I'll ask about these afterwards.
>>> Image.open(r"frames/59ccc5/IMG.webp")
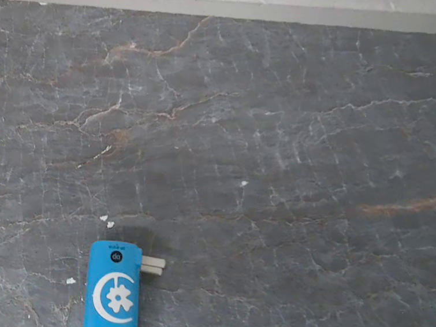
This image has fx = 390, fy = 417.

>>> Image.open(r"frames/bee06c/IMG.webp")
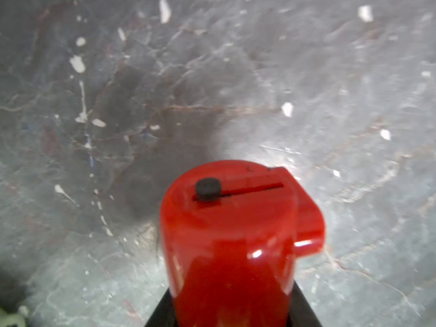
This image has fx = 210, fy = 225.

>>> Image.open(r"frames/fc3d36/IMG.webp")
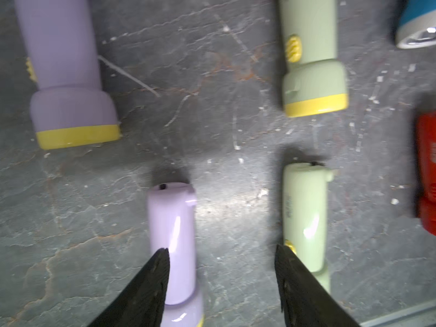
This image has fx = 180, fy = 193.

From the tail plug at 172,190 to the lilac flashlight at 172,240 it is 0.037 metres.
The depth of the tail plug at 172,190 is 0.146 metres.
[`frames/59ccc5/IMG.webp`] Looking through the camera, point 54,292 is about 0.254 metres away.
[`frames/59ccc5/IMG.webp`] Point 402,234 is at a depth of 0.326 metres.
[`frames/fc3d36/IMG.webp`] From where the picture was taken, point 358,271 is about 0.219 metres away.
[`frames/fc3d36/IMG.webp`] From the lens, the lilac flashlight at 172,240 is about 0.147 metres away.
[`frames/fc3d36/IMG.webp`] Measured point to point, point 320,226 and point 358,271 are 0.120 metres apart.
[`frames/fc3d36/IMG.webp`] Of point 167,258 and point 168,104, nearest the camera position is point 167,258.
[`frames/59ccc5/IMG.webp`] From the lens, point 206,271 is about 0.285 metres away.
